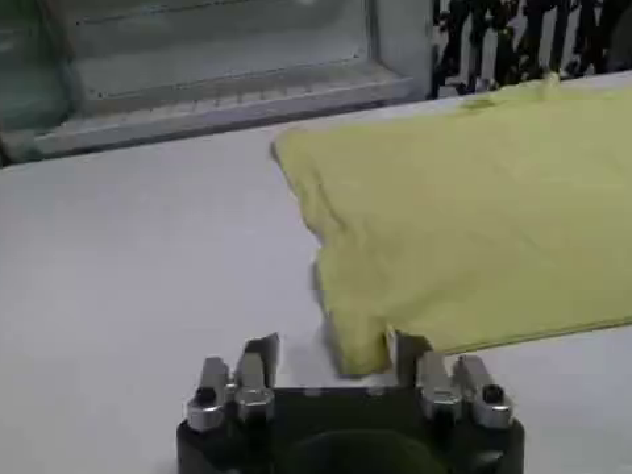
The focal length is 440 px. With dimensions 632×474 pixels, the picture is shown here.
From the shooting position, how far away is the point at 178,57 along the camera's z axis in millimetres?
1282

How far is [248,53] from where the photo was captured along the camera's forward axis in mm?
1309

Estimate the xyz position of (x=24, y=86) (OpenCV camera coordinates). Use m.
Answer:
(-0.696, -0.359, 1.022)

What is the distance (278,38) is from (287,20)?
0.06 metres

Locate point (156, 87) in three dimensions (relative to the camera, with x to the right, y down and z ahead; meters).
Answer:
(-0.411, -0.383, 1.110)

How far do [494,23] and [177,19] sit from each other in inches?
33.80

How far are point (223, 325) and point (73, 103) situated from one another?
1.11 metres

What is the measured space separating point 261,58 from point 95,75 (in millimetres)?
490

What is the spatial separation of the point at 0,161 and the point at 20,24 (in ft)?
1.32

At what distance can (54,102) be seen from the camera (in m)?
1.12

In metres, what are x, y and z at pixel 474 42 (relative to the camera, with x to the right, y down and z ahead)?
(0.411, -0.503, 1.134)

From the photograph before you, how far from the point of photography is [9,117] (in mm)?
936

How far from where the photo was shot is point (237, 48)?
4.258 ft

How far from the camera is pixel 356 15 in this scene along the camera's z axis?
51.39 inches

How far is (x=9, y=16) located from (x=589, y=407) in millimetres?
1319

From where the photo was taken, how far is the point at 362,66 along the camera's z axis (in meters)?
1.10

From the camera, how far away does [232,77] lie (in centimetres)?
112.4

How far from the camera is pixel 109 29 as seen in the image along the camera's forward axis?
3.990 feet
